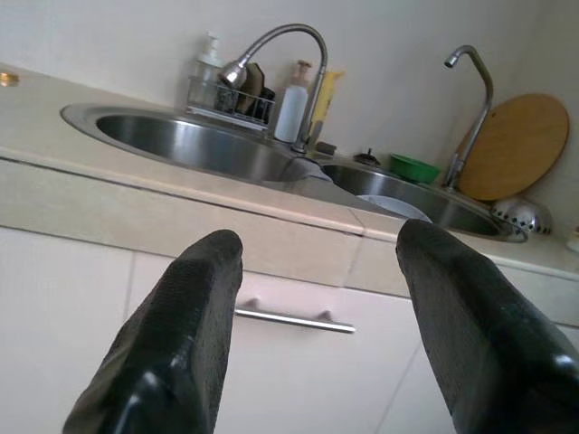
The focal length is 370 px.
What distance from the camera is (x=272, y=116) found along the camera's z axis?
0.89 m

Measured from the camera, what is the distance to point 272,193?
451 mm

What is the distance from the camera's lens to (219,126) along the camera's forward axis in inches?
33.17

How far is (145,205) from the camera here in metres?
0.37

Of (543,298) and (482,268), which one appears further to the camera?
(543,298)

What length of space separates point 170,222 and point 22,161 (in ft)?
0.48

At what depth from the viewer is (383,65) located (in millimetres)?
921

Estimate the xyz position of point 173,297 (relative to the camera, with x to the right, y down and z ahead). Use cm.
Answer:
(-2.0, 1.5, 6.3)

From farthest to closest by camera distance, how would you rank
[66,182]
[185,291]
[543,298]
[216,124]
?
[216,124] → [543,298] → [66,182] → [185,291]

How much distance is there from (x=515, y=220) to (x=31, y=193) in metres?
0.83

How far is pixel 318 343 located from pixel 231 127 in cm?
56.5

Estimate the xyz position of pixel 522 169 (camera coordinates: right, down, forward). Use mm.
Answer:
(543, -95, 846)

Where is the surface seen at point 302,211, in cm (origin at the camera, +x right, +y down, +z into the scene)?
(1.5, 0.1, 41.5)

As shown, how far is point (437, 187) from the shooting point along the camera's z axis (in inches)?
37.28

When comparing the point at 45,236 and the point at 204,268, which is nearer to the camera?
the point at 204,268

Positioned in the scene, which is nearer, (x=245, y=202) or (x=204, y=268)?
(x=204, y=268)

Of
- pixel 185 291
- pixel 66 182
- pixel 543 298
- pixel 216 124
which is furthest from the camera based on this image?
pixel 216 124

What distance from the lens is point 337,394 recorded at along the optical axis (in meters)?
0.52

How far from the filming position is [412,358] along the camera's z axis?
1.677 ft

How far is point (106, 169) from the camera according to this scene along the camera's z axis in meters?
0.36

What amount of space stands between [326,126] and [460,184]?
0.39 meters

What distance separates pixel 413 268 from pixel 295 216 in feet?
1.01

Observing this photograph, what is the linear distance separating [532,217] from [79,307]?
827 mm
